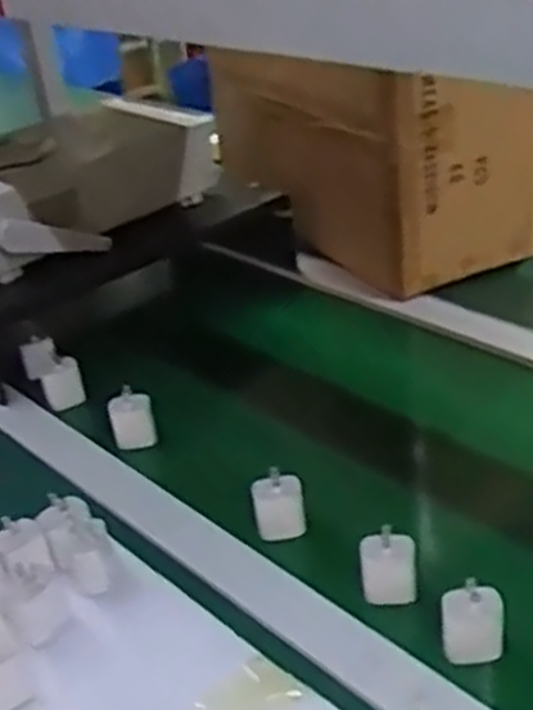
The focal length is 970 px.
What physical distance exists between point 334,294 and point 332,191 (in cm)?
13.0

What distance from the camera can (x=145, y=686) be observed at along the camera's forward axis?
0.68 metres

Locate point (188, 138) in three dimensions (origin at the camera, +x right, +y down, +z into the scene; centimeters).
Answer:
(-9.3, -25.8, 116.9)

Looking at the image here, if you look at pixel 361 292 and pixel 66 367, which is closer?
pixel 66 367

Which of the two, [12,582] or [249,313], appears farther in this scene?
[249,313]

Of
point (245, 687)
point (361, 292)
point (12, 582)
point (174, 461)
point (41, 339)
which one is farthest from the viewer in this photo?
point (361, 292)

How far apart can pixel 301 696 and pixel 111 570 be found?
0.19 metres

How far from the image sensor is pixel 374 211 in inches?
48.39

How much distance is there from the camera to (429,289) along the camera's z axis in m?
1.18

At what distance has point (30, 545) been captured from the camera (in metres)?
0.76

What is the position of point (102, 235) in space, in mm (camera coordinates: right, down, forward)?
(-191, -138, 1139)

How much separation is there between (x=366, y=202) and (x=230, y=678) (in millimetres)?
720

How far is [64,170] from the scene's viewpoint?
111.1 cm

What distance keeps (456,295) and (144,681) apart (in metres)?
0.72

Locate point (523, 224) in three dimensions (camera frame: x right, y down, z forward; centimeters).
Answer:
(31.7, -16.1, 119.6)

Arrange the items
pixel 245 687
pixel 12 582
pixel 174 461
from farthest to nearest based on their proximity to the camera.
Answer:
pixel 174 461 > pixel 12 582 > pixel 245 687

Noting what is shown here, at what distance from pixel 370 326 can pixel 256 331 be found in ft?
0.50

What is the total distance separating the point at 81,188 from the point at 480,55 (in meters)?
0.49

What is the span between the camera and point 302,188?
4.042ft

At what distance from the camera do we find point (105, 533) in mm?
777

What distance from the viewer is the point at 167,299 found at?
4.006 feet

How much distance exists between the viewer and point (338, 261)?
51.52 inches

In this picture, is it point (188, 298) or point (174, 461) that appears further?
point (188, 298)
